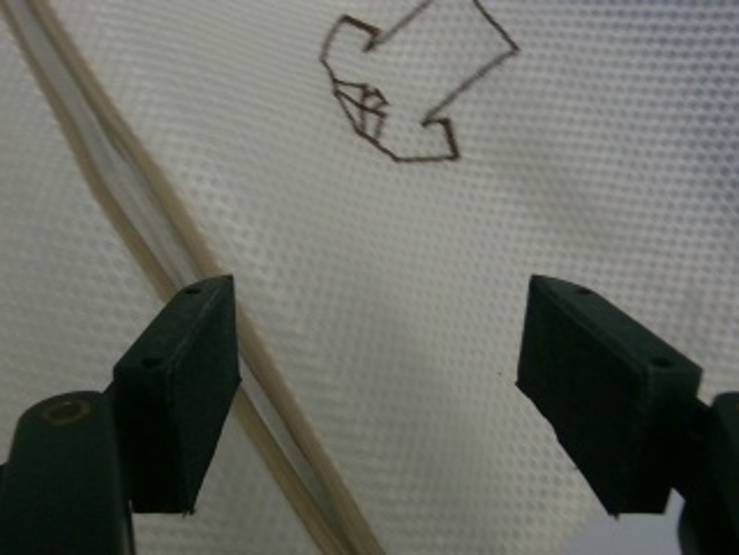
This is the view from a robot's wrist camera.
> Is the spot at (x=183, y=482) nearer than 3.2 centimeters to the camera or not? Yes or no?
no
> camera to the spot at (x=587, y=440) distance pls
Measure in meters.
0.084 meters.
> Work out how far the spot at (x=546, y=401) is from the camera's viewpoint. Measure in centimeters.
It's 9.6 centimeters away.
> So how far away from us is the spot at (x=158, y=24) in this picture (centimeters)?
I'd estimate 15.7 centimeters.
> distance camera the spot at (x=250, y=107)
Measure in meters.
Somewhere near 0.159 meters.
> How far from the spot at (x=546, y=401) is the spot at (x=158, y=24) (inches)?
Looks like 6.2 inches.
